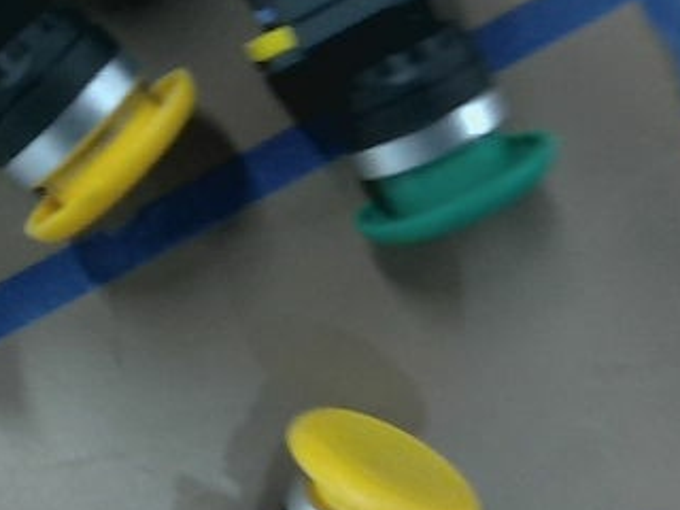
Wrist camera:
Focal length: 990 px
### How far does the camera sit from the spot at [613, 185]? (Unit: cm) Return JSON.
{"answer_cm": 21.3}

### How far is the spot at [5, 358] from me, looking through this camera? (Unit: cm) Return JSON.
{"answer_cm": 18.8}

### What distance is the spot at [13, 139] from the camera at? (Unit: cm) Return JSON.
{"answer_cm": 14.8}

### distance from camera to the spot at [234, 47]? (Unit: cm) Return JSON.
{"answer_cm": 18.9}

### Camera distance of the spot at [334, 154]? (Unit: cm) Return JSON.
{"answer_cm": 19.8}

